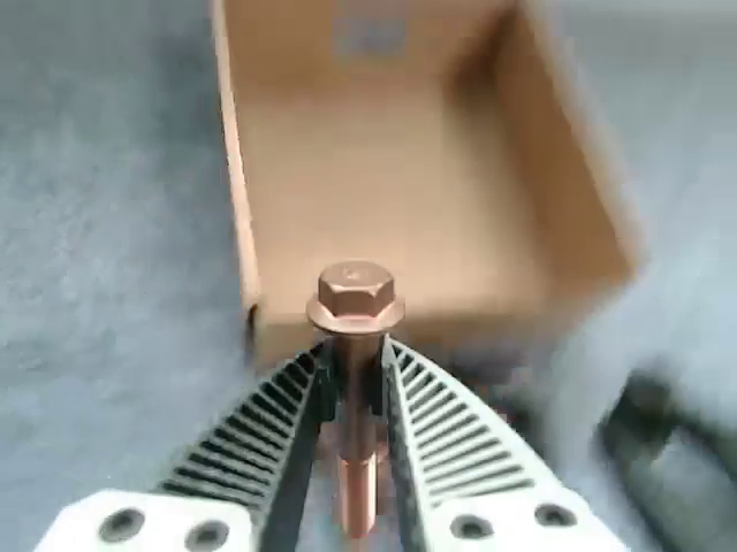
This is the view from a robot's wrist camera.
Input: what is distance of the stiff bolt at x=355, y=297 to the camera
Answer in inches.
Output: roughly 4.1 inches
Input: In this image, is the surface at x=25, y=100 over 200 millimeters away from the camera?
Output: yep
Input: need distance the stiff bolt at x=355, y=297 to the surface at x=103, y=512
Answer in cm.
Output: roughly 5.5 centimeters
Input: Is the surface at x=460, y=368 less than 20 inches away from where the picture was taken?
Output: yep
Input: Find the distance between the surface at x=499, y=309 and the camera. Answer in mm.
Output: roughly 229 millimeters
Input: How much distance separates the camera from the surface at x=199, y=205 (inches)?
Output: roughly 11.5 inches
